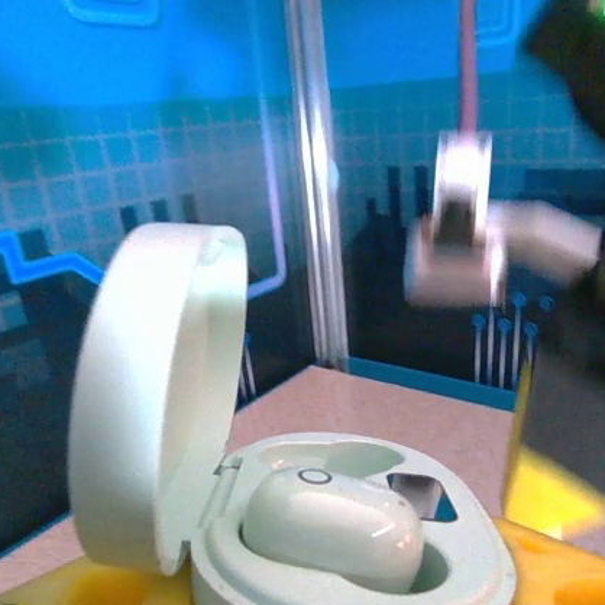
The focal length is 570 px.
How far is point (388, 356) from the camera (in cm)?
90.6
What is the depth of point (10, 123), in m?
0.516
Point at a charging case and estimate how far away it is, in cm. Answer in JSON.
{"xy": [157, 488], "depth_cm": 5.2}
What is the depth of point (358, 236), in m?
0.853
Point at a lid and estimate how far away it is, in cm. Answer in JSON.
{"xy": [159, 361], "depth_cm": 4.8}
